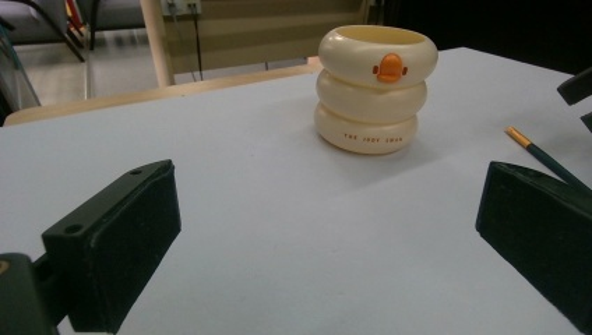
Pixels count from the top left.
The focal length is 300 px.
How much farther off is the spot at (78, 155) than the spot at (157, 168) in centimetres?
19.3
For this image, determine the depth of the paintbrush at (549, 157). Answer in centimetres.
28.8
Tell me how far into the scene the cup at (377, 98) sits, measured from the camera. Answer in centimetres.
25.1
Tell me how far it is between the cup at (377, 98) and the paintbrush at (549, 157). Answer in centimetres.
18.5
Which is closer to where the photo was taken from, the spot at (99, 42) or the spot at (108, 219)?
spot at (108, 219)
